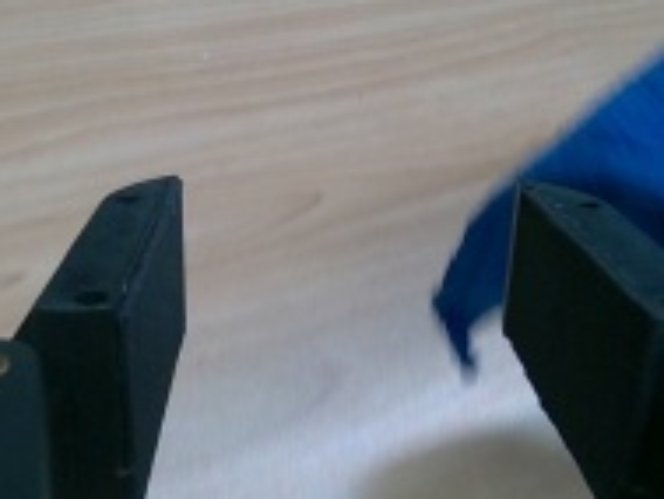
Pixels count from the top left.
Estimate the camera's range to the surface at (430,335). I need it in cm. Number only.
23.0

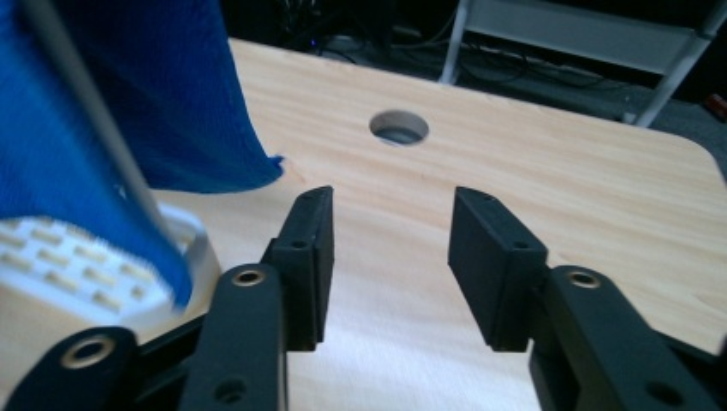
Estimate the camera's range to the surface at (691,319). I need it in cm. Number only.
20.2

